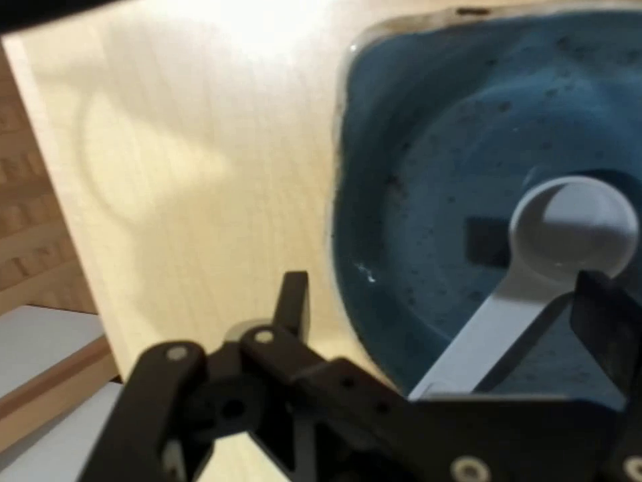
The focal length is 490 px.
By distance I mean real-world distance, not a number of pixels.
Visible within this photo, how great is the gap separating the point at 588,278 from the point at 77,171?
281 mm

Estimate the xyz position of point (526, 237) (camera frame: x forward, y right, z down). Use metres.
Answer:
(0.185, 0.079, -0.001)

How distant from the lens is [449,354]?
0.670 ft

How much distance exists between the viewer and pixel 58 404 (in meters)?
0.512

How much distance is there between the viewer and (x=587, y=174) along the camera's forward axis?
17.9 cm

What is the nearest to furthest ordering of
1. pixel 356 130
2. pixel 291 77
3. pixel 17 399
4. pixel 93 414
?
pixel 356 130 → pixel 291 77 → pixel 17 399 → pixel 93 414

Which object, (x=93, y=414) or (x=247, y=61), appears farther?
(x=93, y=414)

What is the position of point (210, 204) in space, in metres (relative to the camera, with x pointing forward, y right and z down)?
(0.271, -0.060, -0.020)

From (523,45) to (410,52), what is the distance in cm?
3.8

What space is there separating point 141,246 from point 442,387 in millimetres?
198

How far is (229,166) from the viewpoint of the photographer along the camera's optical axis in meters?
0.255

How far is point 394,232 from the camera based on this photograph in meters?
0.219

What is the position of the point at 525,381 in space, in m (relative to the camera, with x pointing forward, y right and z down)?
(0.223, 0.096, 0.066)

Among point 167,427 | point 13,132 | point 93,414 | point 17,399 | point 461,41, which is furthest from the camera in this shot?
point 93,414

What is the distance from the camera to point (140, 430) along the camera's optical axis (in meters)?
0.087

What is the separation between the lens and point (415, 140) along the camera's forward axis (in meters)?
0.197

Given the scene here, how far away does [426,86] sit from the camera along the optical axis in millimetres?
174

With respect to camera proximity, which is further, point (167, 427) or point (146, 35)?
point (146, 35)

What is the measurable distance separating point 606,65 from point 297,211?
5.76 inches

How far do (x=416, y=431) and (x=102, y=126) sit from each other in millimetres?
262

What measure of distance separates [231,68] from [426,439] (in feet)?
0.660

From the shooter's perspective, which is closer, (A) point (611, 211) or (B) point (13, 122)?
(A) point (611, 211)

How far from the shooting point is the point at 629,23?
138 millimetres
